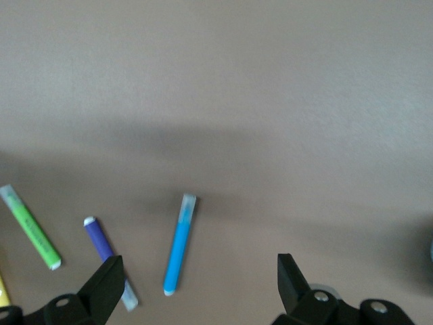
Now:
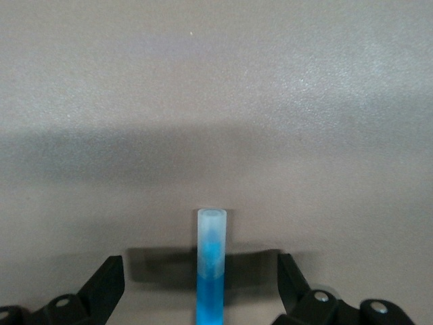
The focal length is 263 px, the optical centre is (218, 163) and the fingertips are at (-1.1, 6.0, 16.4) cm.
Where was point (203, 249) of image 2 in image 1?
[182, 211]
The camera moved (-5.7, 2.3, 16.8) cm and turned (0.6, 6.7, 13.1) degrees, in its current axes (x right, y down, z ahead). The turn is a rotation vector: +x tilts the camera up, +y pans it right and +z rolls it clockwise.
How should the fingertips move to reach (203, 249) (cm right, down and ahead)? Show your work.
Match in image 1: (182, 211)
Lens distortion: small
Corrected for the turn = (182, 211) rotated by (-0.6, -6.7, -13.1) degrees = (163, 225)
Disparity in x = 163 - 203 = -40 px
Pixels from centre = 163 - 218 = -55 px
Depth = (focal length × move right - pixels from centre × move ahead) / disparity = (263 × (-5.7) - (-55) × 16.8) / (-40) = (-1499.1 - (-924)) / (-40) = -575.1 / (-40) = 14.4 cm
Right of the camera = (x - centre x) × depth / focal length = (203 - 218) × 14.4 / 263 = -0.8 cm
Down from the camera = (y - centre y) × depth / focal length = (249 - 163) × 14.4 / 263 = 4.7 cm
Offset = (right, down, depth) - fingertips = (-0.8, 4.7, 14.4) - (-1.1, 6.0, 16.4) = (0.3, -1.3, -2.0) cm
Is that point where the fingertips would close? maybe
